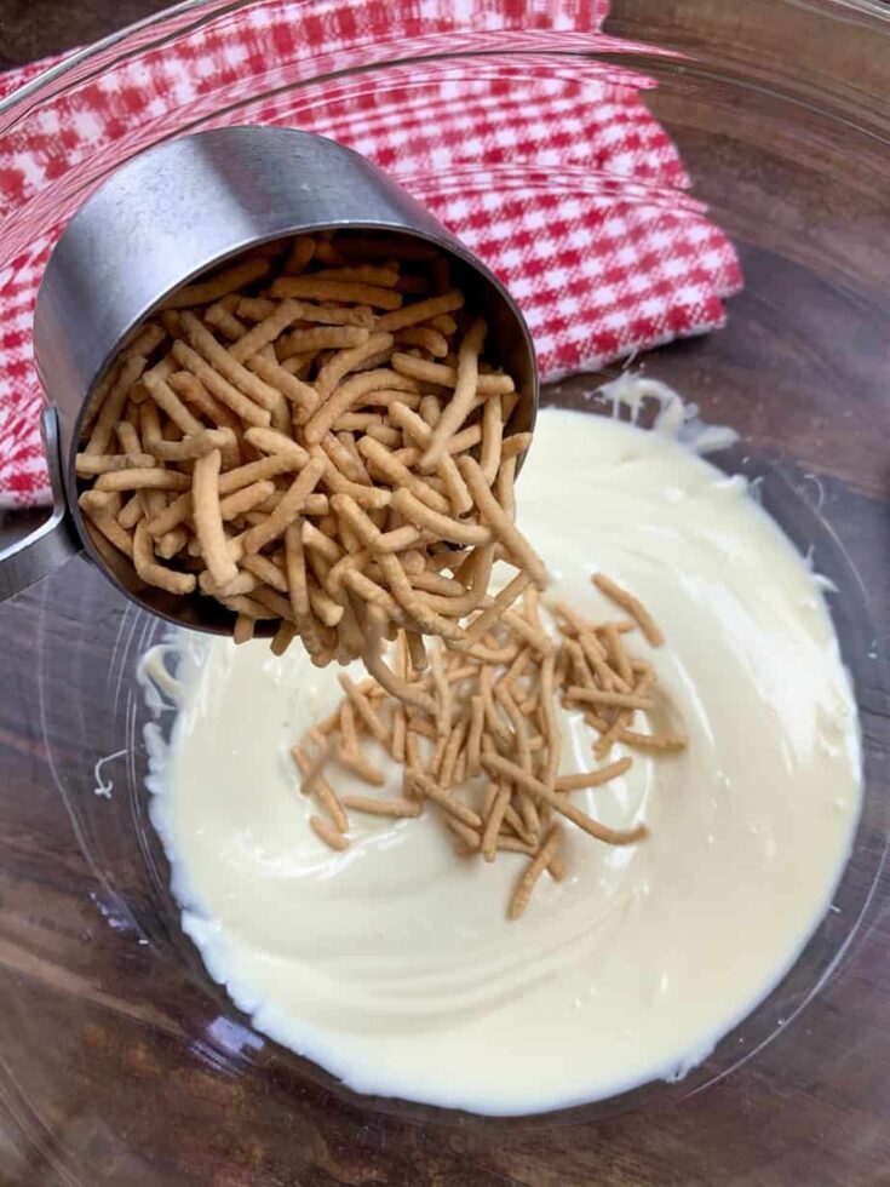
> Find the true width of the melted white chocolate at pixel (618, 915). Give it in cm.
Around 16 centimeters across.
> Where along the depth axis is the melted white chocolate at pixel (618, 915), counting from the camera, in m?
I'd estimate 0.37 meters.
